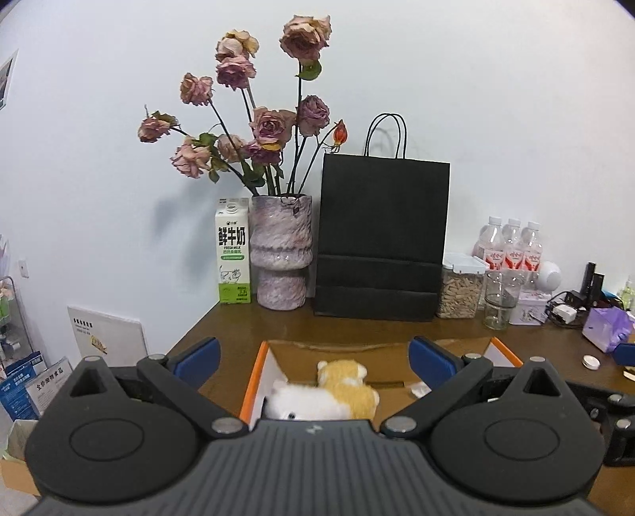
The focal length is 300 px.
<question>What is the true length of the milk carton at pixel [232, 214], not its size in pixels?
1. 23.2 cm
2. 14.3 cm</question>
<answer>1</answer>
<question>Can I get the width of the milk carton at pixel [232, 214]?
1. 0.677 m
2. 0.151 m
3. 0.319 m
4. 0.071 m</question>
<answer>4</answer>
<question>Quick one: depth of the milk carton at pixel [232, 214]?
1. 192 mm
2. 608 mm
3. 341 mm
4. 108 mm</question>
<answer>2</answer>
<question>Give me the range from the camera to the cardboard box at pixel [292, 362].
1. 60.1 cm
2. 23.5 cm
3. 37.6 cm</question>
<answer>3</answer>
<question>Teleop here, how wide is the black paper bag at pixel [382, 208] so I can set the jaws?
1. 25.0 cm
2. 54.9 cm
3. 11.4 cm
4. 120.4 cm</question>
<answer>1</answer>
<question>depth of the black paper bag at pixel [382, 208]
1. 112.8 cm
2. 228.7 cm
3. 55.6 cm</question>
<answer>3</answer>
